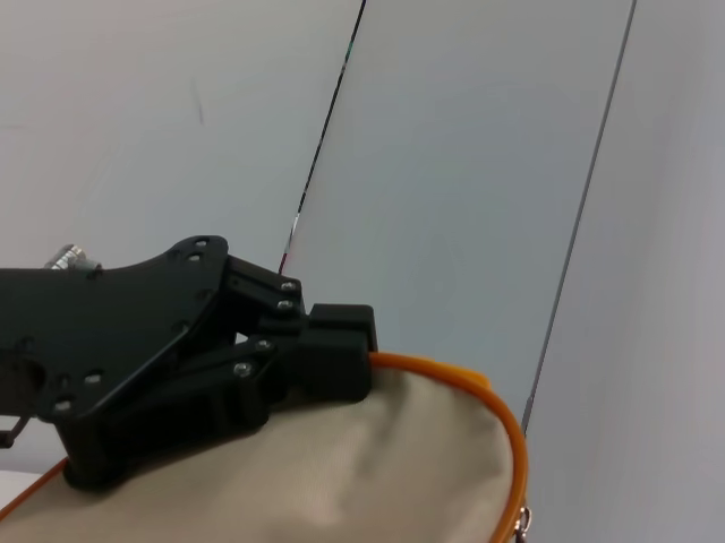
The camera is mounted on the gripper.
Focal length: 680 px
Q1. Need depth of point column 27, row 306 from the camera.
(A) 17.7 centimetres (B) 37.3 centimetres
A1. (A)

Q2. Tell me if point column 221, row 182 is nearer to the camera than 61 centimetres.
(A) Yes (B) No
A2. (B)

Q3. How far is point column 477, row 256 located from point column 441, row 223?
(A) 5.9 centimetres (B) 10.7 centimetres
A3. (A)

